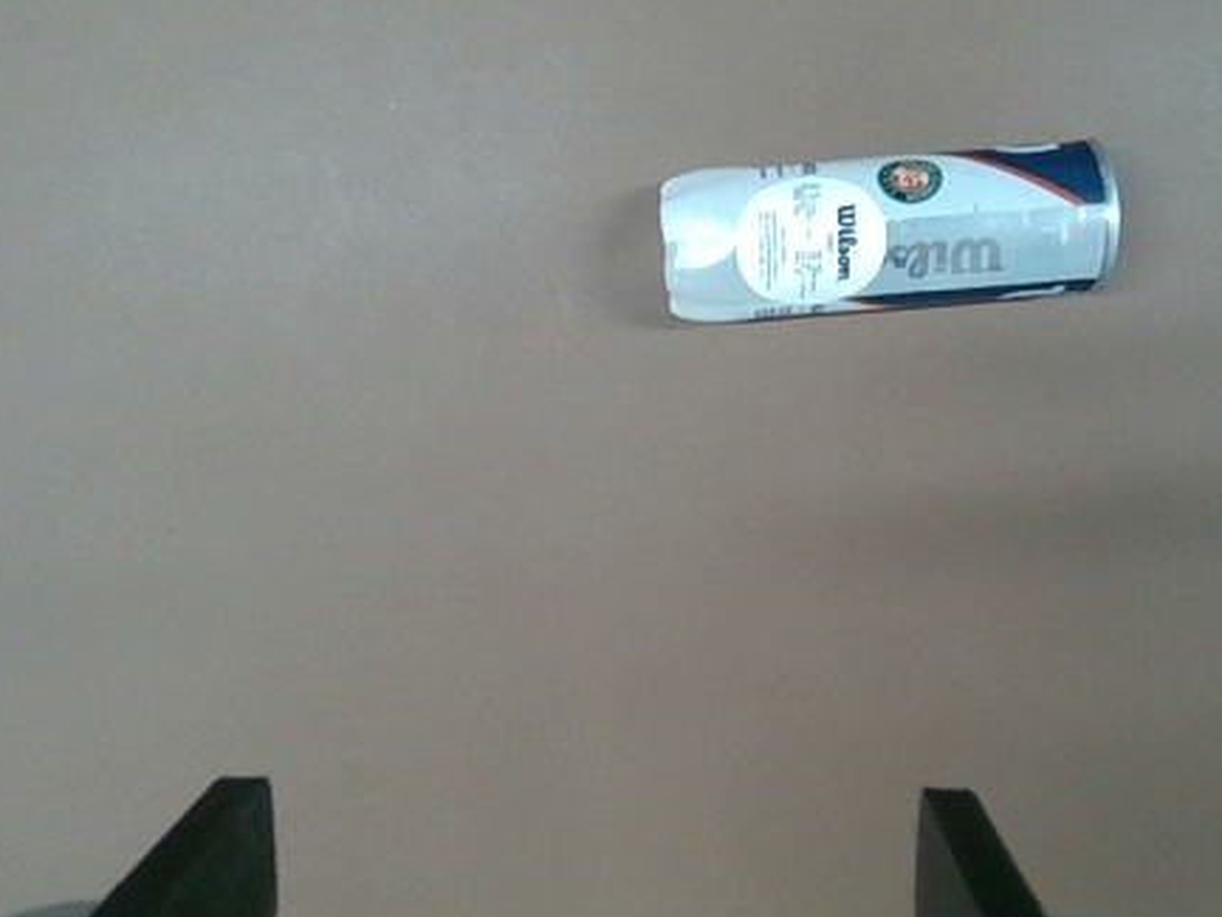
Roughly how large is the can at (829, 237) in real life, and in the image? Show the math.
Physical size ≈ 21.1 cm
Opposite edges: (666, 249), (1119, 216)
Apparent size = √((1119 - 666)² + (249 - 216)²) = 454 px
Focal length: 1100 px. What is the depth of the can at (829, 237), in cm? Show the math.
Depth = focal length · physical size / apparent size = 1100 · 21.1 / 454 = 51.1 cm
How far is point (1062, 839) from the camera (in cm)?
63.4
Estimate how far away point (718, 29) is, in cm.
56.8
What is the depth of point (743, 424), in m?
0.60
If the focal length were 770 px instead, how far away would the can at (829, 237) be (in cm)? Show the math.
Depth = focal length · physical size / apparent size = 770 · 21.1 / 454 = 35.8 cm
